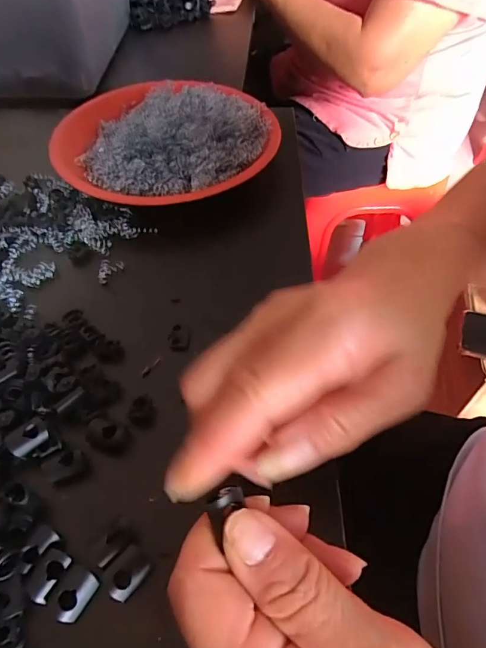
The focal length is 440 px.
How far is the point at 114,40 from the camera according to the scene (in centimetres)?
57.4

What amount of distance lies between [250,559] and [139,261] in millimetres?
240

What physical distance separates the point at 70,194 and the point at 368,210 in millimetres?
688

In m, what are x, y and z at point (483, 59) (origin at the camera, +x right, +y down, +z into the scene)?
(0.390, -0.429, 0.705)

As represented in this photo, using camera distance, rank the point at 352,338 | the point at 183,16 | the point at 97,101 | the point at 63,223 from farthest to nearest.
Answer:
the point at 183,16, the point at 97,101, the point at 63,223, the point at 352,338

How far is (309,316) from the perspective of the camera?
15.3 cm

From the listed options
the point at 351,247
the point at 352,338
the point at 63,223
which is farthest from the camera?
the point at 351,247

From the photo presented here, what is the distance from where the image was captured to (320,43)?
0.638 m

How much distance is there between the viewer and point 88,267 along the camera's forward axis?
0.324m

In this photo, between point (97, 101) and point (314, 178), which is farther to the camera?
point (314, 178)

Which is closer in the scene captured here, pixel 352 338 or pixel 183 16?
pixel 352 338

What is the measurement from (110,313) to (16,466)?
10.9cm

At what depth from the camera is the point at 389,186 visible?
0.827 m

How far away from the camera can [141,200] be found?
32.9 centimetres

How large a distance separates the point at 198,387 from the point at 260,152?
26.3 centimetres

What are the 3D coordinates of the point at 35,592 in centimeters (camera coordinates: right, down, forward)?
(-8.8, 11.5, 18.8)

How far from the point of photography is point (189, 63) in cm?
68.4

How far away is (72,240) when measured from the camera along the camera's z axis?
1.100 feet

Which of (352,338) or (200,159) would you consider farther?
(200,159)

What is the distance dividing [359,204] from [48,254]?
2.259 feet

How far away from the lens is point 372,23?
586mm

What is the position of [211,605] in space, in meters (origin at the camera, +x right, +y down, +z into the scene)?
(-0.009, 0.083, 0.129)

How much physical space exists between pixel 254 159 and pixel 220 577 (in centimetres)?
31.2
